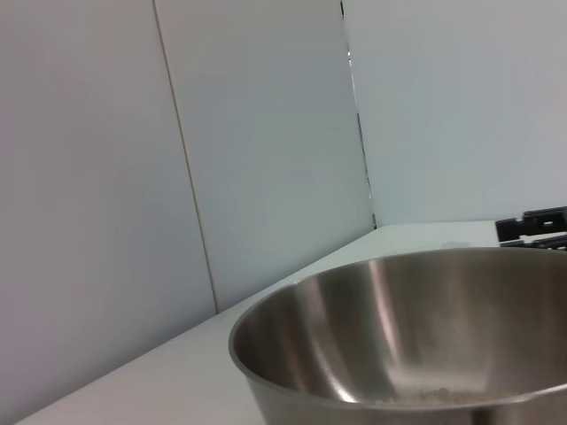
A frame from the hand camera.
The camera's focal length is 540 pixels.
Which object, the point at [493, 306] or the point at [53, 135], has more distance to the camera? The point at [53, 135]
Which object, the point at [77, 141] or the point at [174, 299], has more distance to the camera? The point at [174, 299]
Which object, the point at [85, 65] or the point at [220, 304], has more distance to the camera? The point at [220, 304]
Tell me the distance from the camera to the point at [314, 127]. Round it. About 31 inches
